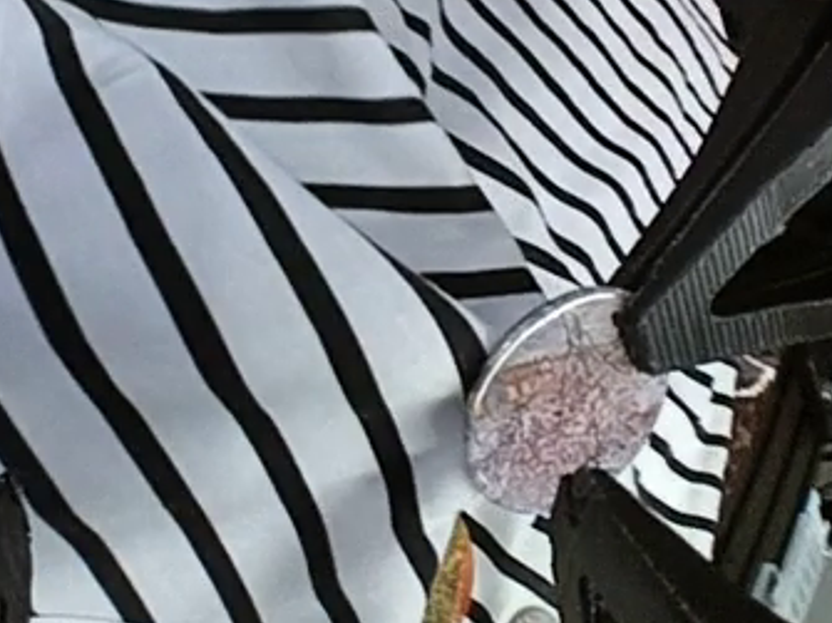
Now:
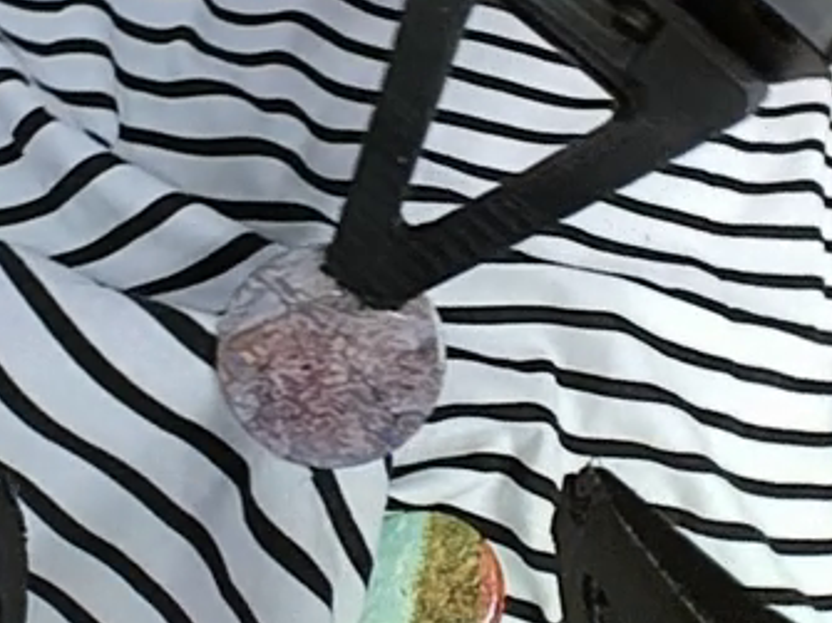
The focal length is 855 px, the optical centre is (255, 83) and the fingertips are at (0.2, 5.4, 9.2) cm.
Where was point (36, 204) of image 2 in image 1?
[195, 16]
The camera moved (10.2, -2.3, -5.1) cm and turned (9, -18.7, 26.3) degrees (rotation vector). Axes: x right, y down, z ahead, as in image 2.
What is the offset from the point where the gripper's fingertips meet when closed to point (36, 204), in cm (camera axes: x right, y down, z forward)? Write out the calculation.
Match in image 1: (195, 16)
Lens distortion: small
Without the rotation = (195, 16) rotated by (-9, 18.7, -26.3) degrees = (476, 117)
Disparity in x = 476 − 36 = 440 px
Pixels from centre = 476 − 255 = 221 px
Depth = (focal length × move right − pixels from centre × move ahead) ÷ disparity = (855 × 10.2 − 221 × (-5.1)) ÷ 440 = (8721 − (-1127.1)) ÷ 440 = 9848.1 ÷ 440 = 22.4 cm
Right of the camera ≈ -5.9 cm
Down from the camera ≈ 3.3 cm
From the fingertips = (right, down, depth) − fingertips = (-5.9, 3.3, 22.4) − (0.2, 5.4, 9.2) = (-6.1, -2.1, 13.2) cm
Between the fingers? no
